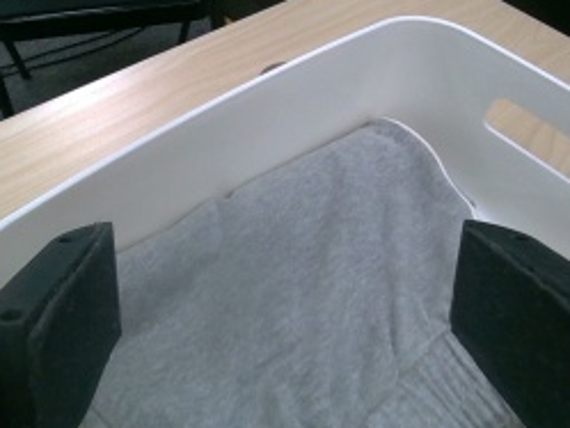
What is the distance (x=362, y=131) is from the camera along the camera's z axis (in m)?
0.307

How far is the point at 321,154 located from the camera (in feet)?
0.932

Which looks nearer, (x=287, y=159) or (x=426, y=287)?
(x=426, y=287)

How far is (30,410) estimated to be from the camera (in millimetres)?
64

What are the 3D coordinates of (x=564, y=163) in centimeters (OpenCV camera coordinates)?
(19.4, -3.5, 36.6)

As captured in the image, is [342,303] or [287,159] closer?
[342,303]

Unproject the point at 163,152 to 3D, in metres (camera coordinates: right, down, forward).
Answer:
(-0.051, -0.026, 0.206)

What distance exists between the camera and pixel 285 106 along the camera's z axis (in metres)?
0.251

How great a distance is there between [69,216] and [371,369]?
0.136m

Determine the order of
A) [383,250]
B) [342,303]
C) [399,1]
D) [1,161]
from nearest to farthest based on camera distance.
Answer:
[342,303], [383,250], [1,161], [399,1]

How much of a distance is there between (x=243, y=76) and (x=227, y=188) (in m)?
0.153

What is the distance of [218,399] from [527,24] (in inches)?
17.33

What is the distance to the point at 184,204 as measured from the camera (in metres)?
0.234

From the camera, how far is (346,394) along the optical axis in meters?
0.201

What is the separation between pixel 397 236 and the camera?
254 mm

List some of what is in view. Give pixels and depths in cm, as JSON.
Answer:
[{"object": "grey garment", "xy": [303, 326], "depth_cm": 21.7}]

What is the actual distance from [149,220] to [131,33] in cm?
137.3

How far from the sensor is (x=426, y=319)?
0.729ft
